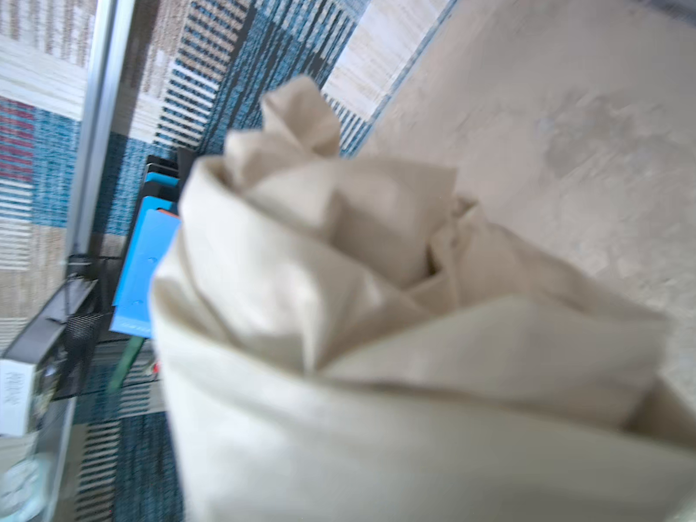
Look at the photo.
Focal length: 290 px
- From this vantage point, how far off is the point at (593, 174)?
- ~285 mm.
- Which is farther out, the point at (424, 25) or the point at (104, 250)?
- The point at (104, 250).
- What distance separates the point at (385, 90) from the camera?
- ~560 mm.
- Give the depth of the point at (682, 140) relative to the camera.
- ~238 mm.
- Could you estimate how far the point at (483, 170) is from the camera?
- ~379 mm.
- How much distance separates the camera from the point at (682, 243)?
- ~230 mm.
